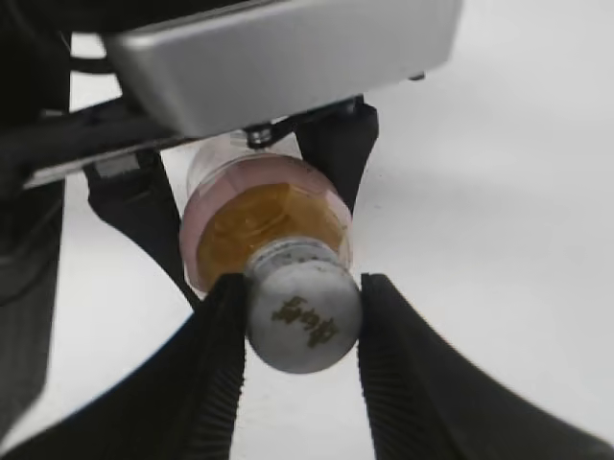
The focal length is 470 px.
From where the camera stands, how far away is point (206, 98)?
8.6 centimetres

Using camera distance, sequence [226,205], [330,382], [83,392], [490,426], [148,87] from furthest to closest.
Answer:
[330,382] → [83,392] → [226,205] → [148,87] → [490,426]

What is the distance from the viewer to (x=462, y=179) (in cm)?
34.9

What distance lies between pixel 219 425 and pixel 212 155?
12.7 centimetres

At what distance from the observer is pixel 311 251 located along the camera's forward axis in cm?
12.0

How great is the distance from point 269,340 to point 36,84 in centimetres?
25.3

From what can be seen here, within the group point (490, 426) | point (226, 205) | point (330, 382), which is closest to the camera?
point (490, 426)

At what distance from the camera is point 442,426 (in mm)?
61

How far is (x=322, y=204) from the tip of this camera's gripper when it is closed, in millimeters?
46

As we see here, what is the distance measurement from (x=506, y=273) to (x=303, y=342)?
30.7cm

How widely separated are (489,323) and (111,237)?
29.5 centimetres

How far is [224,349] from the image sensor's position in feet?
0.293

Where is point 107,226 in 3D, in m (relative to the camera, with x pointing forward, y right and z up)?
(0.305, -0.130, -0.009)

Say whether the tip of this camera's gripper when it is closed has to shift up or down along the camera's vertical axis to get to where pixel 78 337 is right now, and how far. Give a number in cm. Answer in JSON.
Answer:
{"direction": "down", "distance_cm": 5.9}

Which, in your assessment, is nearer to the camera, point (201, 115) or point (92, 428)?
point (92, 428)

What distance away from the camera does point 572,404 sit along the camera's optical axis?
16.64 inches

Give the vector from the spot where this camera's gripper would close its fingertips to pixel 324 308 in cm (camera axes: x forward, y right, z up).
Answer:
(-0.9, 0.5, 0.3)

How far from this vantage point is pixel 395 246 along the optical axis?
351mm

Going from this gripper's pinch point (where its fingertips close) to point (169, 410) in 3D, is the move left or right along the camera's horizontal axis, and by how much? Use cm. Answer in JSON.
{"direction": "left", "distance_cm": 1.8}

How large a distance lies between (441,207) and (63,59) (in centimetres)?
26.8

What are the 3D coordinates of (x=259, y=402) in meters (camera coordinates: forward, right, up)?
(0.358, -0.038, -0.144)

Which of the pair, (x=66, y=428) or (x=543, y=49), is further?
(x=543, y=49)

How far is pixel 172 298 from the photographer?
32.4 cm

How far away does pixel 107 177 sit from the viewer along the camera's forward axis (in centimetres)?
16.6

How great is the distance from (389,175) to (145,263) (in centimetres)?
17.9

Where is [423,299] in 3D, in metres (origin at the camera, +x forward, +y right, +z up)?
(0.367, 0.089, -0.068)

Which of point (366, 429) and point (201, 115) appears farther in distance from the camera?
point (366, 429)
